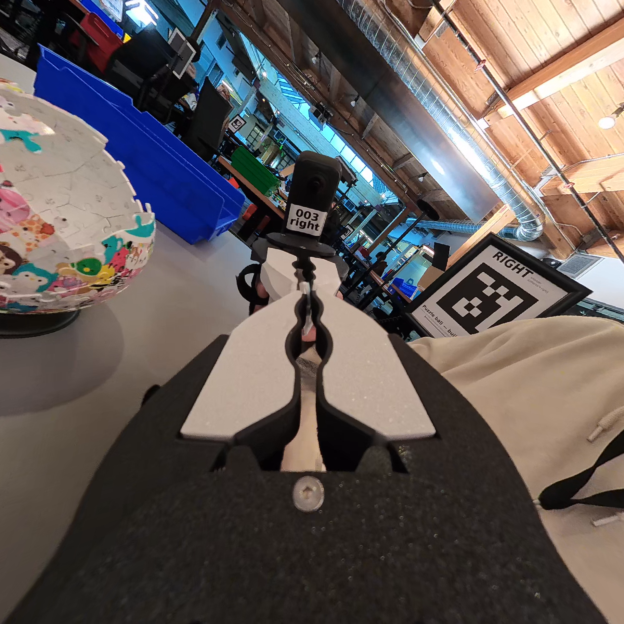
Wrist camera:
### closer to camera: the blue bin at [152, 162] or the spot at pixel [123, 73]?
Measured from the camera, the closer of the blue bin at [152, 162] and the spot at pixel [123, 73] is the blue bin at [152, 162].

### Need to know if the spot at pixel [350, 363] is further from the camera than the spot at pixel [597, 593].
no

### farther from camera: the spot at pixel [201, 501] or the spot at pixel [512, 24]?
Given the spot at pixel [201, 501] and the spot at pixel [512, 24], the farther one from the lens is the spot at pixel [512, 24].

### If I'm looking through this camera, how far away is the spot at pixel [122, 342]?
The distance between the lens and the spot at pixel [122, 342] is 22.1 cm.

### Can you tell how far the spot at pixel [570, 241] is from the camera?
The distance from the camera to the spot at pixel [570, 241] is 395.1 cm.

